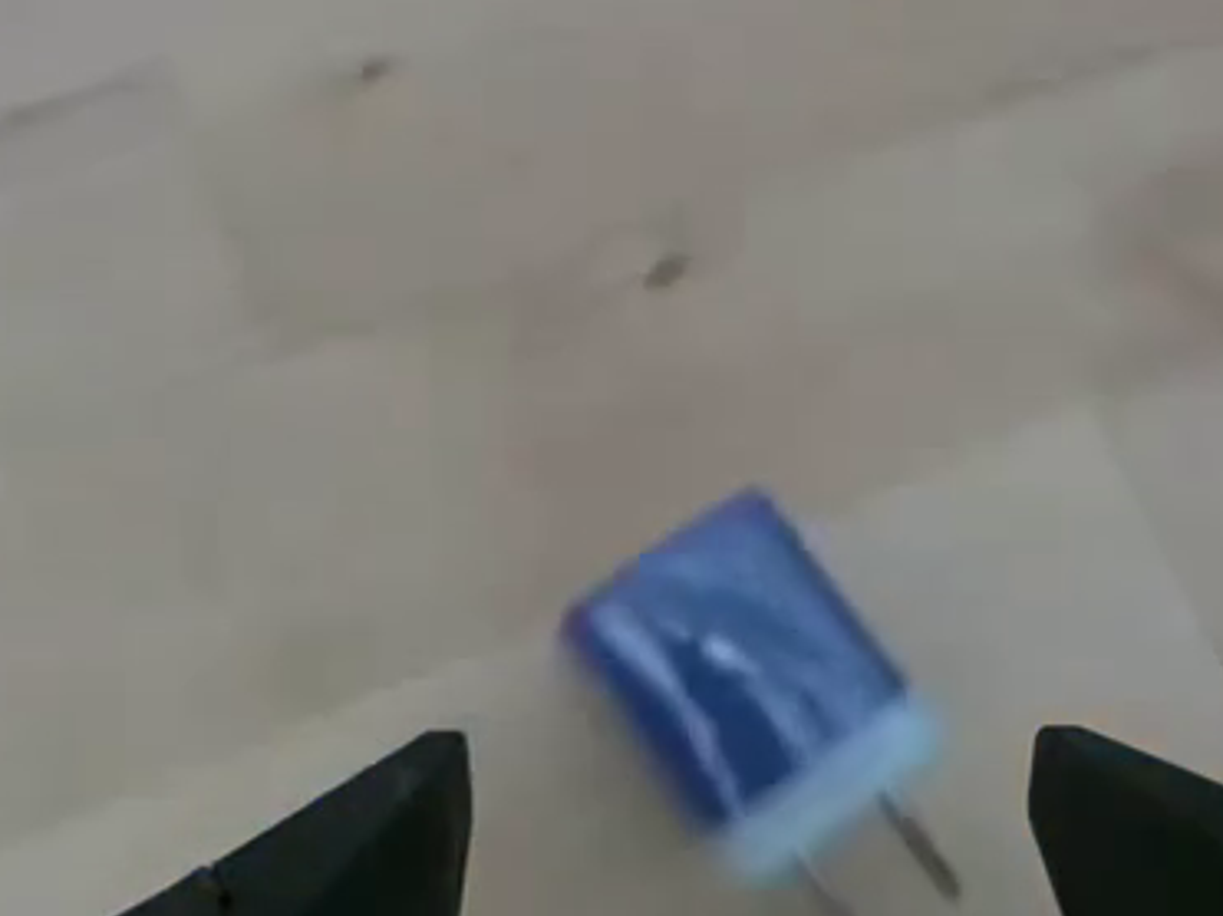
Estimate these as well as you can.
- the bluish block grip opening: 35 millimeters
